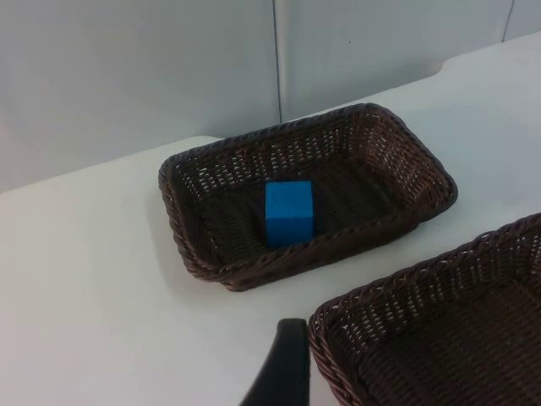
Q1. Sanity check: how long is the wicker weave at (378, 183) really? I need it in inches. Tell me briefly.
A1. My estimate is 11.6 inches.

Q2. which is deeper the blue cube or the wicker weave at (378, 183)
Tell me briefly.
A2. the wicker weave

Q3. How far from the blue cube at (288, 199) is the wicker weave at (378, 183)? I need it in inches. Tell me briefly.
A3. Roughly 5.5 inches in a straight line.

